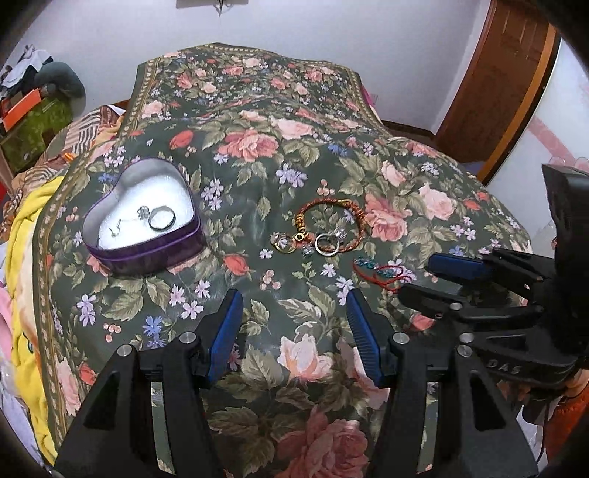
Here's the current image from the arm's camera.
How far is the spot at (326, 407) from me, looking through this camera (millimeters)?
Estimated at 110 millimeters.
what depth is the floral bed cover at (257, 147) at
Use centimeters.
Approximately 20.9 centimeters.
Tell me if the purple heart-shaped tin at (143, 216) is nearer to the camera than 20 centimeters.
Yes
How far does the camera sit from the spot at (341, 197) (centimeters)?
I'd say 21.3 centimeters.
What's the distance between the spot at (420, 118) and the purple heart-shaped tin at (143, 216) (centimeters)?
Looks like 229.5 centimeters.
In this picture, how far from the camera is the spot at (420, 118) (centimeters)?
167.7 centimeters from the camera.
